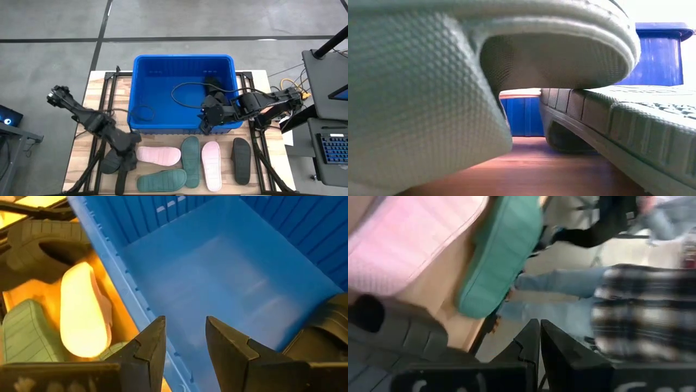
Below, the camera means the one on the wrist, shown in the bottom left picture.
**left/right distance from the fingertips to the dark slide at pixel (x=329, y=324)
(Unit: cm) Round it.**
28 centimeters to the right, roughly.

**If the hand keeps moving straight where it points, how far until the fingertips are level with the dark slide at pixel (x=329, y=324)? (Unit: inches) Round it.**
Roughly 7 inches ahead of the tips.

